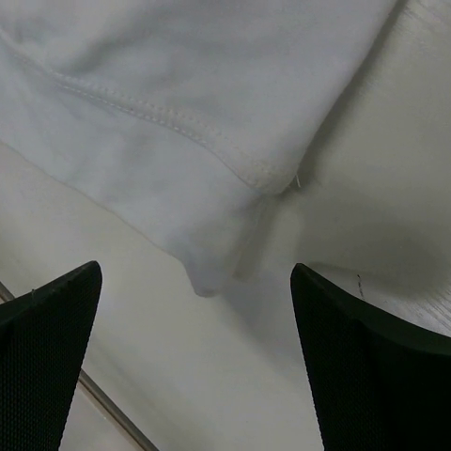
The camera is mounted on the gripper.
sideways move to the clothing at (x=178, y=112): 0.3 in to the left
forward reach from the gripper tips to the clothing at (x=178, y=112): 2.0 in
